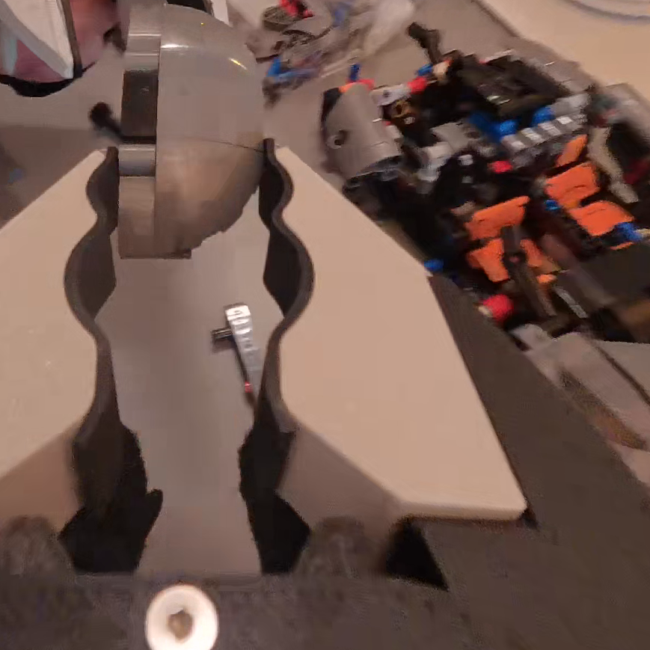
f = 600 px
<question>depth of point (x=357, y=221)
Report lengths in inches. Answer in a sentence.</question>
<answer>It's 4.3 inches away.</answer>
<question>What depth does the camera see point (x=237, y=96) at, in inches? Answer in a sentence.</question>
<answer>I'd say 5.0 inches.</answer>
<question>Looking at this photo, what's the depth of point (x=124, y=509), in inches? Tell me briefly.</question>
<answer>About 8.2 inches from the camera.</answer>
<question>closest to cam between point (x=627, y=37) and point (x=375, y=532)? Tell me briefly.</question>
<answer>Point (x=375, y=532), it seems.</answer>
<question>Please tell me the depth of point (x=431, y=76) as seen from the camera. Report lengths in inches. Tell me briefly.</question>
<answer>About 10.5 inches.</answer>
<question>distance from camera to point (x=298, y=121), in inches? Tell me briefly.</question>
<answer>Roughly 12.3 inches.</answer>
<question>distance between point (x=357, y=221) and point (x=237, y=96), in inches? Answer in a sentence.</question>
<answer>They're about 1.8 inches apart.</answer>
